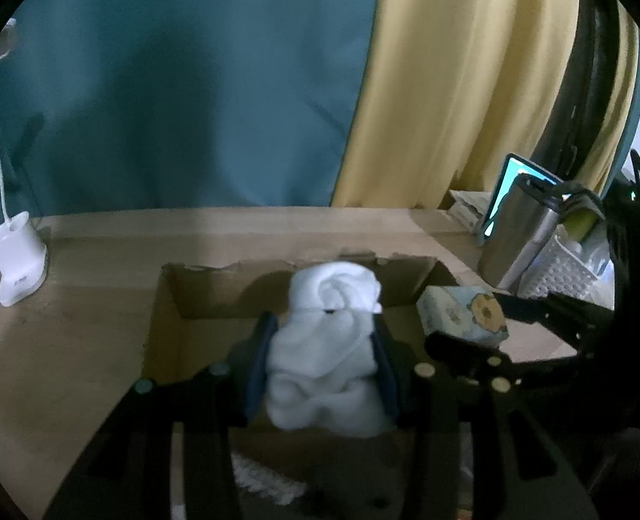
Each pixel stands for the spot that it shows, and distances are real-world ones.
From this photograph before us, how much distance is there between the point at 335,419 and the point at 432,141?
39.7cm

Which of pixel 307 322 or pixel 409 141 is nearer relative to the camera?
pixel 307 322

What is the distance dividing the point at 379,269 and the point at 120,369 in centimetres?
25.3

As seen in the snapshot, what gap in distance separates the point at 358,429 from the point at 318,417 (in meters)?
0.02

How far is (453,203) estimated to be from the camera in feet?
1.63

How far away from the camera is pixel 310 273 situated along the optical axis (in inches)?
5.11

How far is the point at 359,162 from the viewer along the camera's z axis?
37.3 centimetres

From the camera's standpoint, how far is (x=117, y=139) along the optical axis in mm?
240

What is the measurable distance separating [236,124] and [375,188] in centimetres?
24.2

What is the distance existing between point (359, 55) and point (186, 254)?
32.7 centimetres

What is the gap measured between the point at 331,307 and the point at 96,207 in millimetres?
423

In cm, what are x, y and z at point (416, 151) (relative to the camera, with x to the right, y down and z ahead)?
(15.1, -16.8, 36.5)

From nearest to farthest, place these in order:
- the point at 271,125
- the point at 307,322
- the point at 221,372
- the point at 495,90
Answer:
the point at 221,372
the point at 307,322
the point at 271,125
the point at 495,90

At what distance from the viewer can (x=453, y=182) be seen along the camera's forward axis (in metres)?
0.50

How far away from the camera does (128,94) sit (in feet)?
0.66

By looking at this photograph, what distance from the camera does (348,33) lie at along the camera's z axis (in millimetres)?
223

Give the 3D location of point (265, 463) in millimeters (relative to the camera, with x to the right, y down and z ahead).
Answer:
(-38, 146, 142)

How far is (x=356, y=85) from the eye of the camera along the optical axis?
28.3cm

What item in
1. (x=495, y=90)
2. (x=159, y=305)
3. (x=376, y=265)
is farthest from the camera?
(x=495, y=90)

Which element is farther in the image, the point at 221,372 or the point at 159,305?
the point at 159,305

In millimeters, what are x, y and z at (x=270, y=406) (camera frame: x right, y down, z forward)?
(-19, 57, 89)

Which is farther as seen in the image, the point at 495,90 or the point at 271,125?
the point at 495,90

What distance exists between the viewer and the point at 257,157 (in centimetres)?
33.0
